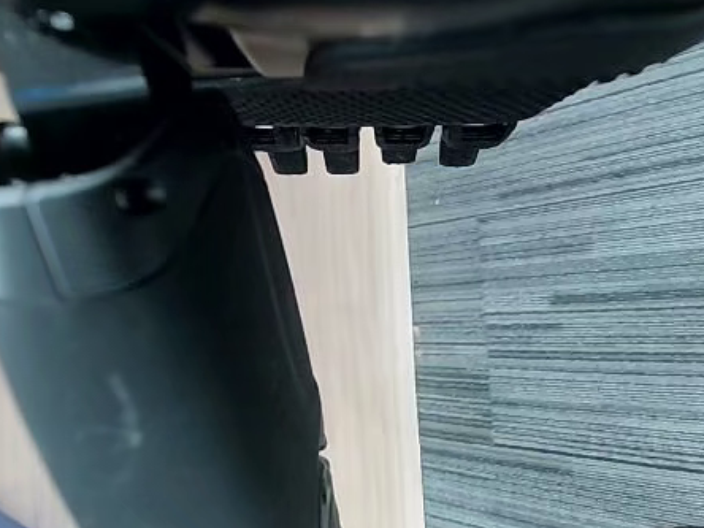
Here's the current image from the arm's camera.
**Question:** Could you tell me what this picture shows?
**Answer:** It is a close-up of dark robot parts, with a row of short black tips hanging down, in front of a pale wood-like surface and a streaky carpet.

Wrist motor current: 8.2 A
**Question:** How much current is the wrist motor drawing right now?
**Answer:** The wrist motor is drawing 8.2 A.

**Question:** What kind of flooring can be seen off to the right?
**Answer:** It looks like carpet with a streaky, striped pattern.

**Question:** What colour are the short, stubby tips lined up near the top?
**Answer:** Black

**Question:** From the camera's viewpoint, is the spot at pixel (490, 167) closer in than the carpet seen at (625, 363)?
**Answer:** nope

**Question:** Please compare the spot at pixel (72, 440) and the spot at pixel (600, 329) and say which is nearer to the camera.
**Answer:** the spot at pixel (72, 440)

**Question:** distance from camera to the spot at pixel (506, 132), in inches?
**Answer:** about 4.2 in

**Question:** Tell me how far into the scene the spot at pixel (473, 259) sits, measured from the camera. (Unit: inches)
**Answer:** about 26.4 in

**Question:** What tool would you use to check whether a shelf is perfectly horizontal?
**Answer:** A spirit level

